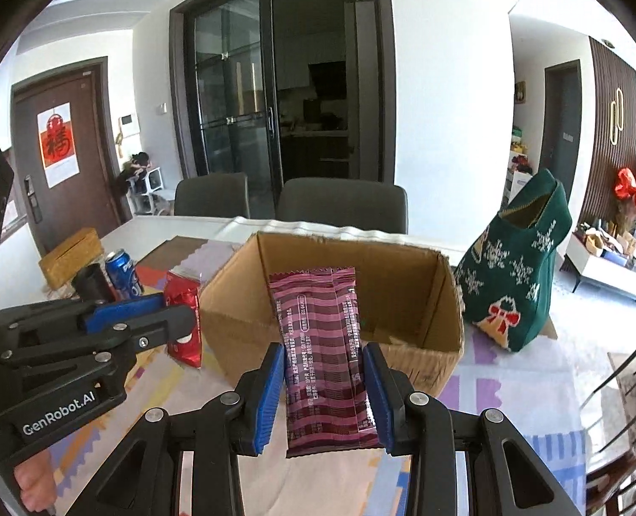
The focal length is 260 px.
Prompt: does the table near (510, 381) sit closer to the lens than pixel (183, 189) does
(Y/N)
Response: Y.

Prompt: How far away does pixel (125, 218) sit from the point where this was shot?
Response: 1851 millimeters.

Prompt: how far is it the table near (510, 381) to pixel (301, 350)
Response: 333 millimeters.

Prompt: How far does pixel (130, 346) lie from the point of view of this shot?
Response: 78 millimeters.

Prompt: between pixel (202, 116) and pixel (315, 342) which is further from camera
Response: Pixel (202, 116).

